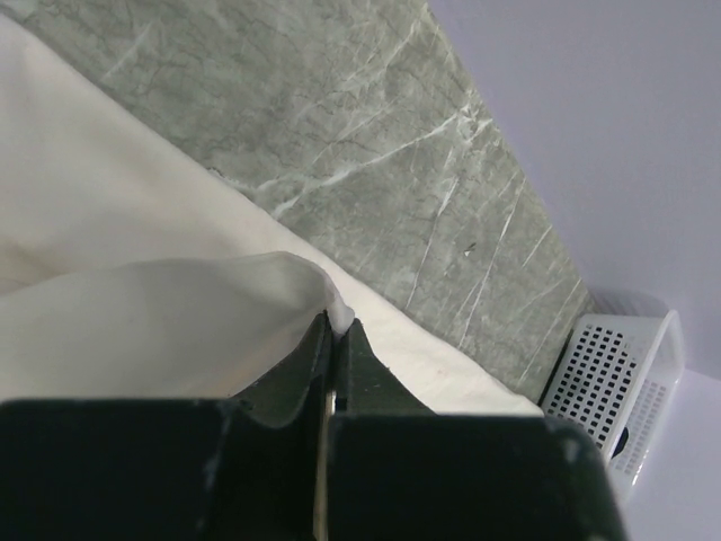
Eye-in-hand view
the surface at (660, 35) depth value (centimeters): 21
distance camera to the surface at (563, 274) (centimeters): 53
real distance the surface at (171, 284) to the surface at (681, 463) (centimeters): 86
